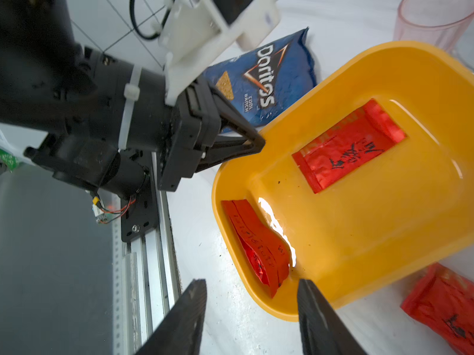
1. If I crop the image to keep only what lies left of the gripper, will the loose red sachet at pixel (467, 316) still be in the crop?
No
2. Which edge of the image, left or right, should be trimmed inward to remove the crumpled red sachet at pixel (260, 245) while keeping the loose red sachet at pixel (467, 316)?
Left
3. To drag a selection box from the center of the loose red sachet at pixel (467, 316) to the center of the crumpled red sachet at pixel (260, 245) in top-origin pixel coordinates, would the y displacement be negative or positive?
Negative
